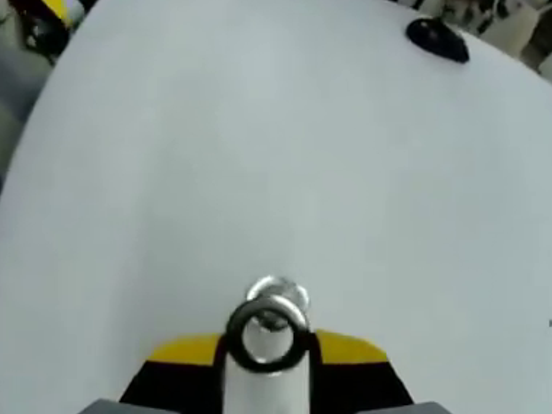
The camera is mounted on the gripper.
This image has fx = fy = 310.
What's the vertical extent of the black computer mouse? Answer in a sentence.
It's 3.2 cm tall.
